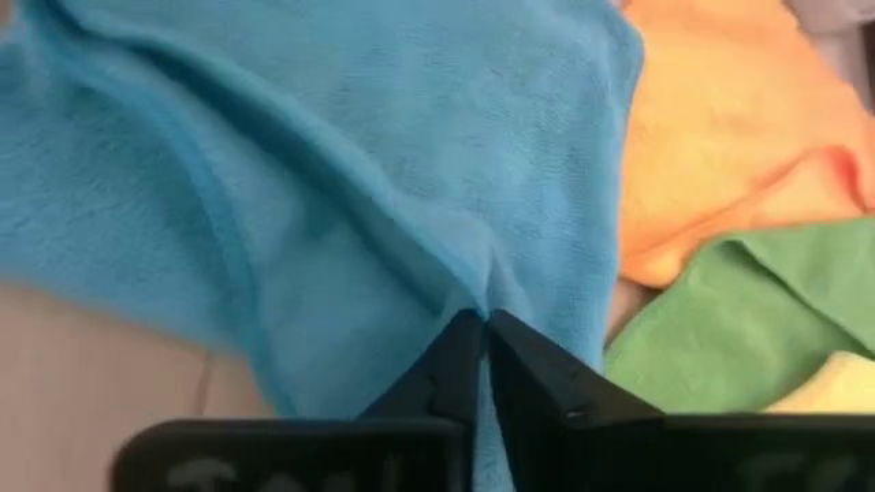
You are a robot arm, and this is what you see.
The gap between the jaw tips and the blue towel @ (479, 290) is about 0.01 m.
